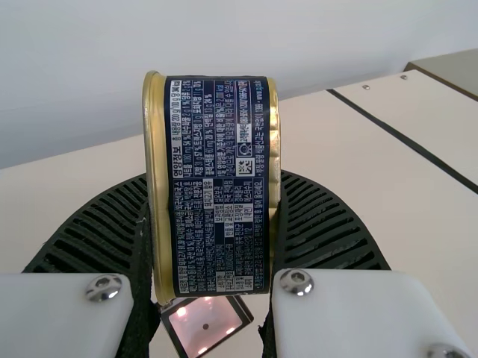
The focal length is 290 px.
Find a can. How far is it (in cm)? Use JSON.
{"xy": [213, 127], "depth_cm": 10.0}
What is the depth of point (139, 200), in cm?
10.8
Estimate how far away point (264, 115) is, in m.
0.102
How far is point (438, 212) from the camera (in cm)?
35.2
